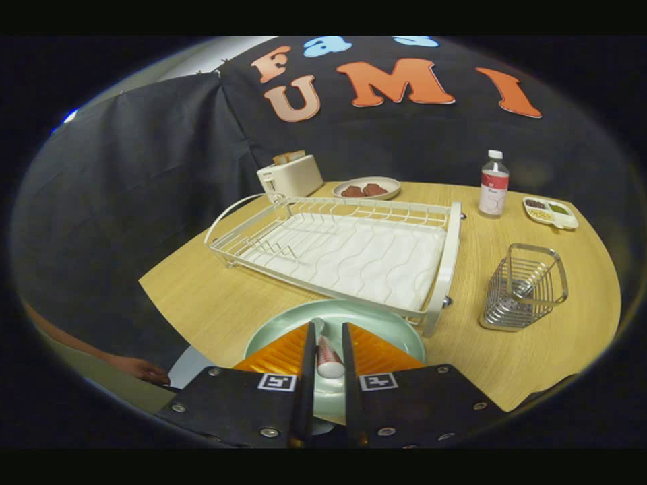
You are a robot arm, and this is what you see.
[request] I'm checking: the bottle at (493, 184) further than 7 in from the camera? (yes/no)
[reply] yes
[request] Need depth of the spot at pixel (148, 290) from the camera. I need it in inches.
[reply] 19.6
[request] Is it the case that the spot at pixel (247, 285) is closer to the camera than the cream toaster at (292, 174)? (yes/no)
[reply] yes
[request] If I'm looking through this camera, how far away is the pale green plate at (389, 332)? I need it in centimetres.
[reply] 23.1
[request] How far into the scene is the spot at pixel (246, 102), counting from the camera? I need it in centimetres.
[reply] 76.8
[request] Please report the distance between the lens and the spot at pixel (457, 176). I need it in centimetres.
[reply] 54.8
